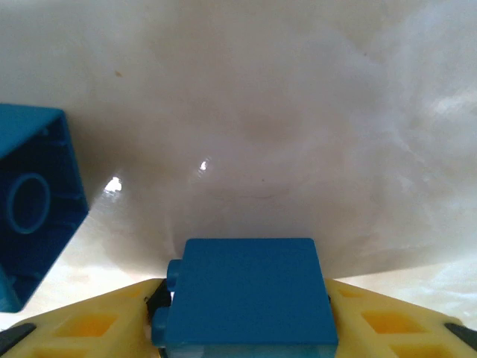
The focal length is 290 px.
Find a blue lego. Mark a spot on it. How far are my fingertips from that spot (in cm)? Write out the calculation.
Where the fingertips would meet: at (240, 292), depth ~ 9.3 cm
Blue lego: at (250, 297), depth ~ 6.9 cm
Ahead = object depth - fingertip depth = 6.9 - 9.3 = -2.4 cm
Right of the fingertips ~ 0.2 cm
Down from the fingertips ~ -0.8 cm
Straight-line distance = sqrt(ahead**2 + right**2 + down**2) = sqrt((-2.4)**2 + 0.2**2 + (-0.8)**2) = 2.5 cm
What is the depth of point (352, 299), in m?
0.074
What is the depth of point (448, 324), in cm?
6.2
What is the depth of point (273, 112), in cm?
6.6
